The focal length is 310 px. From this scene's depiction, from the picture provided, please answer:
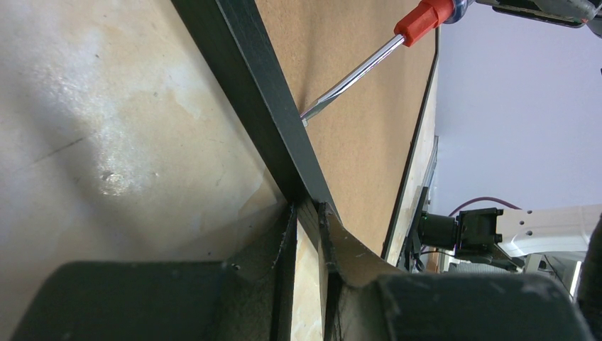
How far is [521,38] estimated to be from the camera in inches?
24.01

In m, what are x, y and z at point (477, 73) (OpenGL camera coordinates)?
(0.382, 0.216, -0.678)

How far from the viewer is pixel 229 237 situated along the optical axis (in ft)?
0.382

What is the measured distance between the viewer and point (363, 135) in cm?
24.5

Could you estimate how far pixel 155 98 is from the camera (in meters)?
0.083

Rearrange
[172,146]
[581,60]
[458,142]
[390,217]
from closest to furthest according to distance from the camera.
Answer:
[172,146] < [390,217] < [581,60] < [458,142]

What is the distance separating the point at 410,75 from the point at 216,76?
369 millimetres

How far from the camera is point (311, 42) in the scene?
0.492ft

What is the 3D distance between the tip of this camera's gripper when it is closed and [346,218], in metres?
0.085

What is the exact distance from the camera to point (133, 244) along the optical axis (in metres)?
0.082

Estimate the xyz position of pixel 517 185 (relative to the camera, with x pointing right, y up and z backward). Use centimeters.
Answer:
(53.7, -3.7, -77.2)

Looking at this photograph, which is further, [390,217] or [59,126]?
[390,217]

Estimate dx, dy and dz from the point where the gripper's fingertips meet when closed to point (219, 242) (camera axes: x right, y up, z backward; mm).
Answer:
(-32, -7, 38)

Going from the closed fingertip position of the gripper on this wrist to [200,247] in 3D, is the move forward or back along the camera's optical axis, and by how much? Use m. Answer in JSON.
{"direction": "back", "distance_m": 0.045}

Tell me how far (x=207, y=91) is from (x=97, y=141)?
0.123 ft

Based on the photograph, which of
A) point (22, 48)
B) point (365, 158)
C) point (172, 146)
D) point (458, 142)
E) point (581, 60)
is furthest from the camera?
point (458, 142)

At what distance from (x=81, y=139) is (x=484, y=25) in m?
0.749

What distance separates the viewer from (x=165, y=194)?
0.089 meters

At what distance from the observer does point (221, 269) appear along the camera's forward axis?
0.036 m

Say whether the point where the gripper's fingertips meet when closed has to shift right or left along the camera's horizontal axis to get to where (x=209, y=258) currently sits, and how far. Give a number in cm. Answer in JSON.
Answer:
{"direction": "left", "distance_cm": 3.4}

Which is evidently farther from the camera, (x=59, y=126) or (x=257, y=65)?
(x=257, y=65)

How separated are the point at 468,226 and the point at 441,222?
4.7 centimetres

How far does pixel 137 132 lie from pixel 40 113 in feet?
0.069

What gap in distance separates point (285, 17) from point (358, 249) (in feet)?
0.319

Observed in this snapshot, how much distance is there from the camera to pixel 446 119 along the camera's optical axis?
768mm

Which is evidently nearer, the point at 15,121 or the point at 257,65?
the point at 15,121

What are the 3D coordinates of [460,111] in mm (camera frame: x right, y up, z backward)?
(375, 144, -741)
